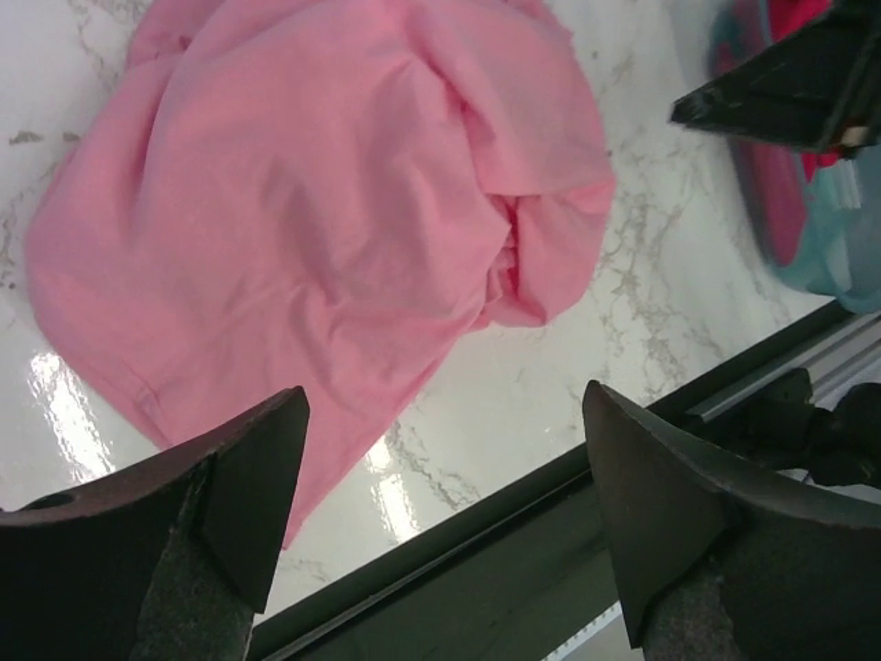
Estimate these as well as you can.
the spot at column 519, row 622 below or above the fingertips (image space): Below
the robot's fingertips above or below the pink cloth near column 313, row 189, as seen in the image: Below
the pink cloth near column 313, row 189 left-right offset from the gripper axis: Left 7.5 cm
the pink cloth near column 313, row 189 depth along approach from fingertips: 17.8 cm
